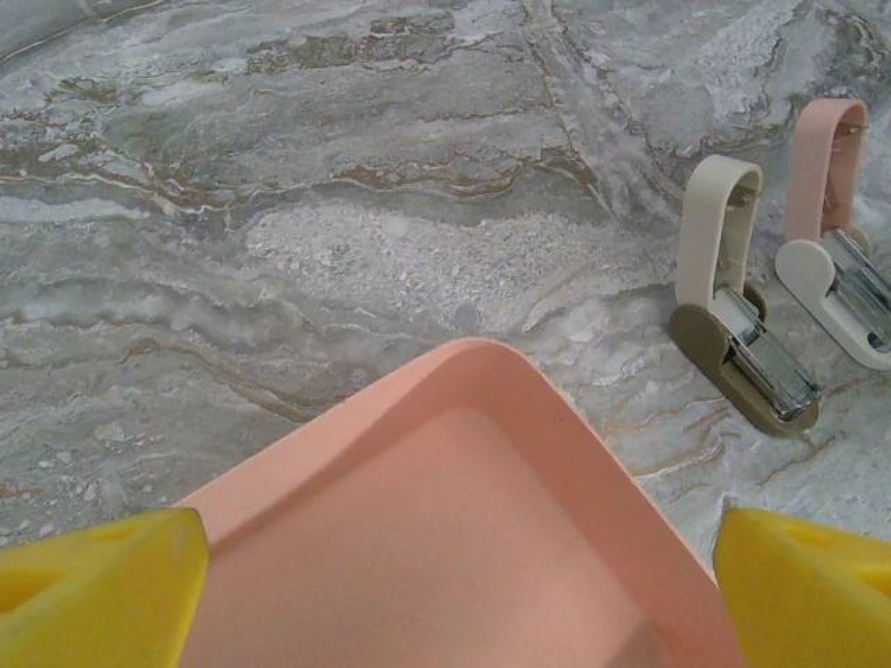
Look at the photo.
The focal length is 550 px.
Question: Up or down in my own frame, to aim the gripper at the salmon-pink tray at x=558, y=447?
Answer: down

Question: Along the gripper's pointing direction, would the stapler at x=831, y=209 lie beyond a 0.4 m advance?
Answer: nope

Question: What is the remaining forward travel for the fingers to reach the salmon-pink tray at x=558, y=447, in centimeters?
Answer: 7.5 cm

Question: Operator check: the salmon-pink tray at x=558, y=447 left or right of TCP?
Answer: right

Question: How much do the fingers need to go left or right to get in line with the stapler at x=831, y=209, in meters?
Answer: 0.158 m right

